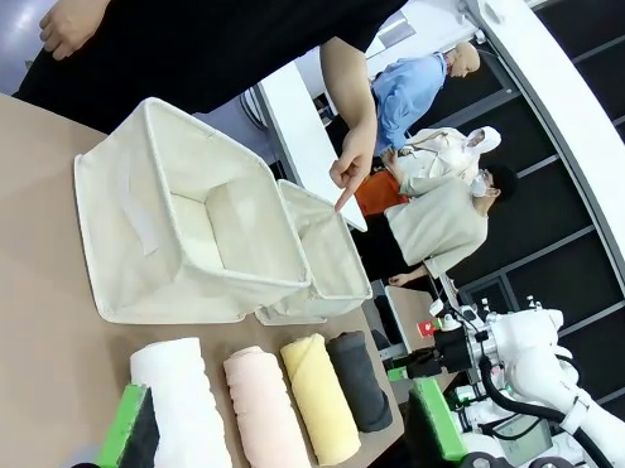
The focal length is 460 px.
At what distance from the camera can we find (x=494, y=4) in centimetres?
364.9

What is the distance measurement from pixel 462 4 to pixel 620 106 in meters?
1.62

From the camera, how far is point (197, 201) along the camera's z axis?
711 millimetres

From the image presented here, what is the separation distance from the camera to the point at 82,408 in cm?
36.7

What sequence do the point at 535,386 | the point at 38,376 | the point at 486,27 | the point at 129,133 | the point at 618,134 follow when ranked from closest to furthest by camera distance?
the point at 38,376 < the point at 129,133 < the point at 535,386 < the point at 618,134 < the point at 486,27

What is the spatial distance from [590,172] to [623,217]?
46.1 cm

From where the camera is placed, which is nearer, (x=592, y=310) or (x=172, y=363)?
(x=172, y=363)

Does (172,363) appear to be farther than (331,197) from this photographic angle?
No

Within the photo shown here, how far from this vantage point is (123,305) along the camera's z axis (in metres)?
0.44

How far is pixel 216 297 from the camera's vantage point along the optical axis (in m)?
0.52

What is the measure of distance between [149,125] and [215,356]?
1.020 ft

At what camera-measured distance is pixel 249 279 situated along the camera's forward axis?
1.617ft

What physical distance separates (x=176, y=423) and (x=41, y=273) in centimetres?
20.0

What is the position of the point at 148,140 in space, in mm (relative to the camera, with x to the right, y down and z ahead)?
(-168, -99, 449)

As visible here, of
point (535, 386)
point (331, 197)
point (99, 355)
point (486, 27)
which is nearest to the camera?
point (99, 355)

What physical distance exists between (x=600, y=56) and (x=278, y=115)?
138.95 inches

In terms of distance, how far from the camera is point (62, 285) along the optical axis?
0.41m

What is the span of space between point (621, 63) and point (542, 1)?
0.94 m

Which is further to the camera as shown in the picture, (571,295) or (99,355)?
(571,295)

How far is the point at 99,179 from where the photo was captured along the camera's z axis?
0.48m

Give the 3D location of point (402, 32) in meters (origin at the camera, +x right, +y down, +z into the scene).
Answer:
(0.771, -1.699, 3.565)

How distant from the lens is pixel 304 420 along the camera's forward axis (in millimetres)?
696

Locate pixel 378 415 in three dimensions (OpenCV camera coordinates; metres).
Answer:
(0.134, 0.356, 0.850)
